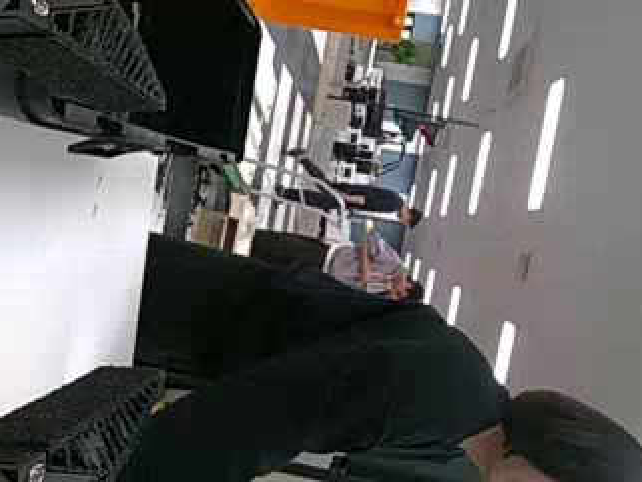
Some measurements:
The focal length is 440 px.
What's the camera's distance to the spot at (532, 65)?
Approximately 5.19m
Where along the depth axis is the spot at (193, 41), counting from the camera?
Approximately 0.55m
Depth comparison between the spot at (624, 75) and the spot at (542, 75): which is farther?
The spot at (542, 75)
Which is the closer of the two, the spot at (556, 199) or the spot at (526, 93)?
The spot at (556, 199)
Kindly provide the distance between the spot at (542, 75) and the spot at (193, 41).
Approximately 5.30m
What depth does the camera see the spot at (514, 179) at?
Approximately 5.16m
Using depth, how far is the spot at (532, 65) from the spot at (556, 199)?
Approximately 2.23m
